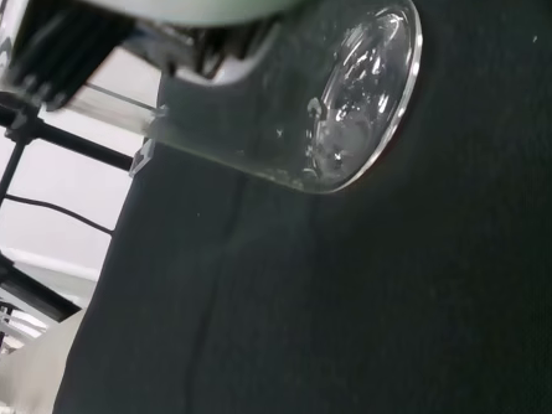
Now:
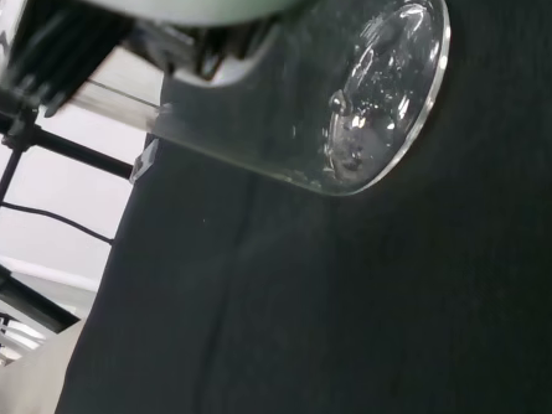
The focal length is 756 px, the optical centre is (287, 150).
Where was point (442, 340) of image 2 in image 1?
[406, 327]
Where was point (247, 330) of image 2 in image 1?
[236, 319]
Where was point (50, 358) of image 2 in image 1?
[51, 347]
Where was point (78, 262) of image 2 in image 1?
[80, 252]
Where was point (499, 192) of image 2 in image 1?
[458, 193]
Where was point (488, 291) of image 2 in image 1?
[446, 283]
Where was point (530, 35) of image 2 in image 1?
[490, 48]
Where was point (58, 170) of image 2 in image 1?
[61, 162]
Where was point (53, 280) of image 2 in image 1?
[56, 270]
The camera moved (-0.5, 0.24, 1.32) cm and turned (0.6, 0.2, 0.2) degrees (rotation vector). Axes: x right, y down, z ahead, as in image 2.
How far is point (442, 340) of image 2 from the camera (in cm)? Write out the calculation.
In image 1: (406, 327)
Lens distortion: small
With the camera's turn undone = (406, 327) rotated by (-0.6, -0.2, -0.2) degrees = (404, 335)
Shift in x = 404 − 442 = -38 px
Pixels from centre = 404 − 287 = 117 px
Depth = (focal length × move right − pixels from centre × move ahead) / shift = (756 × (-0.5) − 117 × 1.32) / (-38) = (-378 − 154.44) / (-38) = -532.44 / (-38) = 14.0 cm
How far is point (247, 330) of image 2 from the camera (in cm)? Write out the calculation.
In image 1: (236, 319)
Lens distortion: small
With the camera's turn undone = (236, 319) rotated by (-0.6, -0.2, -0.2) degrees = (234, 328)
Shift in x = 234 − 247 = -13 px
Pixels from centre = 234 − 287 = -53 px
Depth = (focal length × move right − pixels from centre × move ahead) / shift = (756 × (-0.5) − (-53) × 1.32) / (-13) = (-378 − (-69.96)) / (-13) = -308.04 / (-13) = 23.7 cm
